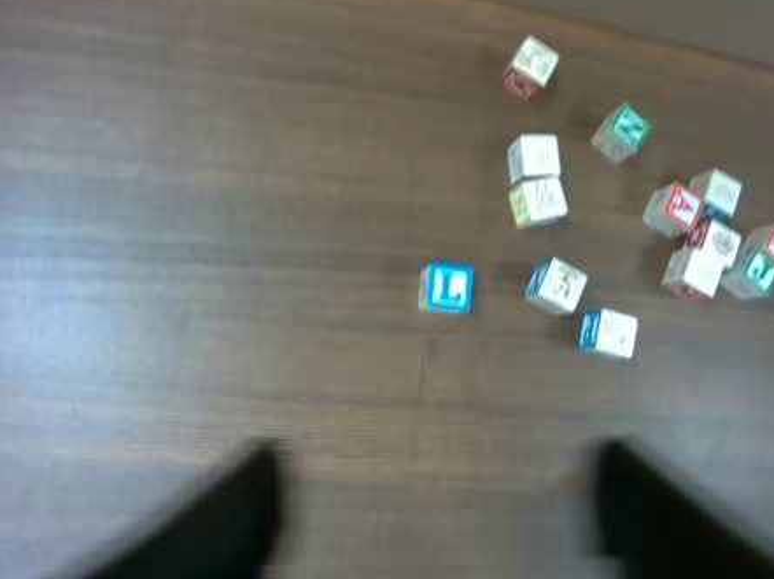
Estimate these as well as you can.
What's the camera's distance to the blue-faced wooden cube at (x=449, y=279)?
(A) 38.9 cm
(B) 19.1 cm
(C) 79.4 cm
A
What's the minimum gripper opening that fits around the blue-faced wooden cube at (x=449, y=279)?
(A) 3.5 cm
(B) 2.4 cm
A
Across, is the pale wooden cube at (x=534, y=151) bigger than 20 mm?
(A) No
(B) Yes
B
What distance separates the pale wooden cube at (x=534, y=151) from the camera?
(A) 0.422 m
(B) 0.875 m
A
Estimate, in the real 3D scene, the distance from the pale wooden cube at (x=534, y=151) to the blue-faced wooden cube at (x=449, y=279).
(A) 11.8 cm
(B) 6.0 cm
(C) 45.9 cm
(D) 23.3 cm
A
